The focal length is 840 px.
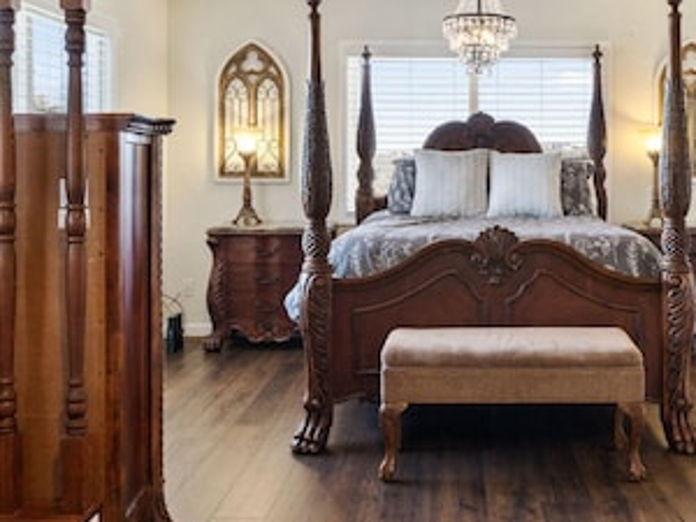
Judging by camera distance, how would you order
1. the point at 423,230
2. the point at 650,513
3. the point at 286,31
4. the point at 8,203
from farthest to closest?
the point at 286,31, the point at 423,230, the point at 650,513, the point at 8,203

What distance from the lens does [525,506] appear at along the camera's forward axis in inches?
124

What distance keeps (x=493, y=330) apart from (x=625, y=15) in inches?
132

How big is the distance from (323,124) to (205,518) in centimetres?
183

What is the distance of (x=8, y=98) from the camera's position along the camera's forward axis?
2.29 m

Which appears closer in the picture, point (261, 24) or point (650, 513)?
point (650, 513)

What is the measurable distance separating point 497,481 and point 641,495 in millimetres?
569

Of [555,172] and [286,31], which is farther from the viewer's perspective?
[286,31]

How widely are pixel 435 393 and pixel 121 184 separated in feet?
5.36

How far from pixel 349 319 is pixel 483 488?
1.06 m

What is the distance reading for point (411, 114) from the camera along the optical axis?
621 centimetres

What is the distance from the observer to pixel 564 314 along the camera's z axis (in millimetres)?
3925

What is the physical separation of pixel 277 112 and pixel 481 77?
5.09ft

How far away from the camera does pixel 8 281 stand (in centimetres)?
229

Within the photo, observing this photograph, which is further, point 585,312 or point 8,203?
point 585,312

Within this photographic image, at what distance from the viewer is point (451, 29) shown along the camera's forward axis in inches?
181

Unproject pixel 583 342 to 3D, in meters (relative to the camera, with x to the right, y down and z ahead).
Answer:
(1.00, 0.34, 3.49)

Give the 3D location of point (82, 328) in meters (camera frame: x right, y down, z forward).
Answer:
(-0.69, 0.17, 2.32)

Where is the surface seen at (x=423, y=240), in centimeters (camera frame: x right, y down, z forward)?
(38, -10, 409)

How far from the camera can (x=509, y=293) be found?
3965mm

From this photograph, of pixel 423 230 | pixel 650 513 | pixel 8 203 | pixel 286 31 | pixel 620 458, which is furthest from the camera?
pixel 286 31

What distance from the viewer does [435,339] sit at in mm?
3609

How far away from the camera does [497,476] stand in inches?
138
